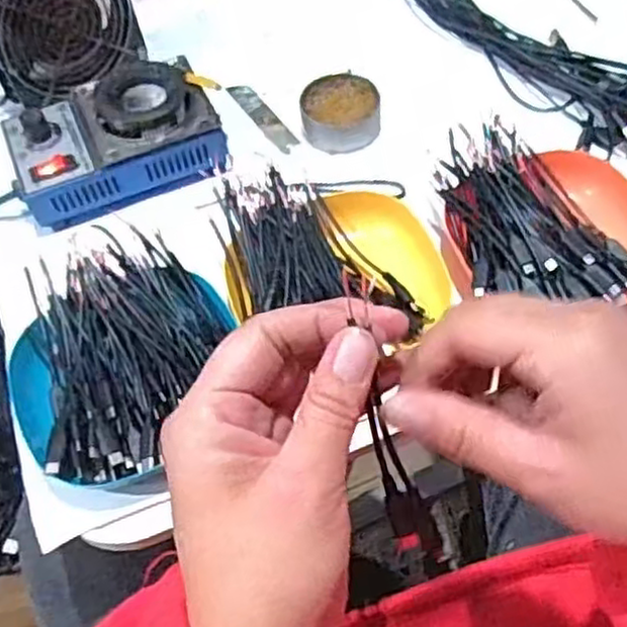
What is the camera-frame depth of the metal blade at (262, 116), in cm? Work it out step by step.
Edges: (231, 86), (290, 152)
Real size across the view ~ 7.3 cm
Size in pixels = sqrt((290 - 231)**2 + (152 - 86)**2) = 89 px
Focal length ~ 740 px
Depth = focal length * real size / size in pixels = 740 * 7.3 / 89 = 60.7 cm
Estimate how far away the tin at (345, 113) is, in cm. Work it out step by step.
Edges: (300, 112), (380, 112)
Real size across the view ~ 6.5 cm
Size in pixels = 380 - 300 = 80 px
Depth = focal length * real size / size in pixels = 740 * 6.5 / 80 = 60.1 cm
